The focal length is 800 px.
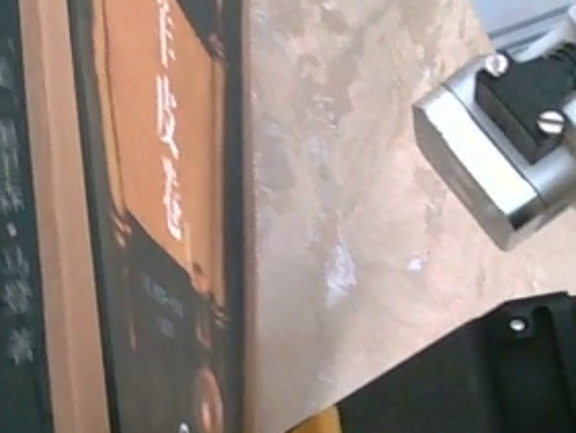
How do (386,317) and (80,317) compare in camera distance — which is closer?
(80,317)

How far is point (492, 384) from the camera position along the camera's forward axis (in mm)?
165

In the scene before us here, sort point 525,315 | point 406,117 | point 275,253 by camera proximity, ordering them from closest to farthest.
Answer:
point 525,315 < point 275,253 < point 406,117

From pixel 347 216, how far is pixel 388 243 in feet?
0.081

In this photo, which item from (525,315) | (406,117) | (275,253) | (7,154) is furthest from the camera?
(406,117)

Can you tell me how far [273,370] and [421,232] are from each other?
10.3cm

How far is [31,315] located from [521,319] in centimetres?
12.5

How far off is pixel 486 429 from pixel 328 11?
0.587ft

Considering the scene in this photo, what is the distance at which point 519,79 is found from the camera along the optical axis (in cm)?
19.1

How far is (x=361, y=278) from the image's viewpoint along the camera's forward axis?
0.922ft

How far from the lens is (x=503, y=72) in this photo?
0.192m

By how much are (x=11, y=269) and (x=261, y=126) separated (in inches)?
7.51

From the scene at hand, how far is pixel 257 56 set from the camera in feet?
0.849

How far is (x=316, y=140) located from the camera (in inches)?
10.87

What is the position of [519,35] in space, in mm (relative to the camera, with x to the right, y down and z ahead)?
(128, -100, 461)

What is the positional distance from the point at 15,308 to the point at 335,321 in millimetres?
205

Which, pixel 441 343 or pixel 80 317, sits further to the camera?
pixel 441 343

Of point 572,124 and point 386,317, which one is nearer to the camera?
point 572,124

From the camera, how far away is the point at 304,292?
25.6 centimetres

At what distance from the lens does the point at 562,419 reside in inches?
6.36

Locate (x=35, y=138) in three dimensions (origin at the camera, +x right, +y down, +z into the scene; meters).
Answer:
(-0.022, -0.007, 0.068)

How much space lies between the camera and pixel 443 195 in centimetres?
33.4

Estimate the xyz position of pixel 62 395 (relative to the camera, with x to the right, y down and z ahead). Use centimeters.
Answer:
(-1.9, 1.5, 6.5)
